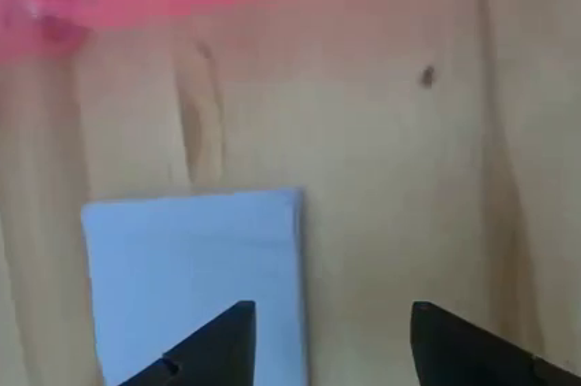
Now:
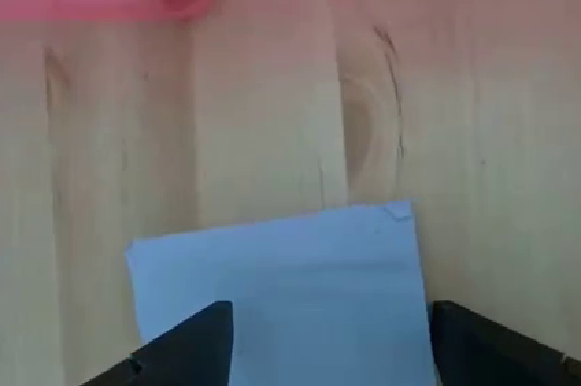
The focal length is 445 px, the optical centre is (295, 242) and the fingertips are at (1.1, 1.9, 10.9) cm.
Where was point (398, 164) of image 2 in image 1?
[223, 162]
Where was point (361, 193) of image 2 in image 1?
[198, 183]
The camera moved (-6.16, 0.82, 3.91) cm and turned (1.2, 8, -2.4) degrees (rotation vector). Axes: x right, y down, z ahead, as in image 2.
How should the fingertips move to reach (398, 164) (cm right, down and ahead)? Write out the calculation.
Same point in image 1: (223, 162)
Lens distortion: small
Without the rotation = (223, 162) rotated by (-1.2, -8, 2.4) degrees = (161, 165)
Parallax in x = 161 - 398 = -237 px
Pixels from centre = 161 - 295 = -134 px
Depth = (focal length × move right - pixels from centre × move ahead) / parallax = (445 × (-6.16) - (-134) × 3.91) / (-237) = (-2741.2 - (-523.94)) / (-237) = -2217.26 / (-237) = 9.4 cm
Right of the camera = (x - centre x) × depth / focal length = (398 - 295) × 9.4 / 445 = 2.2 cm
Down from the camera = (y - centre y) × depth / focal length = (164 - 242) × 9.4 / 445 = -1.6 cm
From the fingertips = (right, down, depth) - fingertips = (2.2, -1.6, 9.4) - (1.1, 1.9, 10.9) = (1.1, -3.5, -1.5) cm
Would closing now pinch that exact spot? no
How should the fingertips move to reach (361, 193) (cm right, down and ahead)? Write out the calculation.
Same point in image 1: (198, 183)
Lens distortion: small
Without the rotation = (198, 183) rotated by (-1.2, -8, 2.4) degrees = (133, 185)
Parallax in x = 133 - 361 = -228 px
Pixels from centre = 133 - 295 = -162 px
Depth = (focal length × move right - pixels from centre × move ahead) / parallax = (445 × (-6.16) - (-162) × 3.91) / (-228) = (-2741.2 - (-633.42)) / (-228) = -2107.78 / (-228) = 9.2 cm
Right of the camera = (x - centre x) × depth / focal length = (361 - 295) × 9.2 / 445 = 1.4 cm
Down from the camera = (y - centre y) × depth / focal length = (193 - 242) × 9.2 / 445 = -1.0 cm
From the fingertips = (right, down, depth) - fingertips = (1.4, -1.0, 9.2) - (1.1, 1.9, 10.9) = (0.3, -2.9, -1.7) cm
Would closing now pinch that exact spot? no
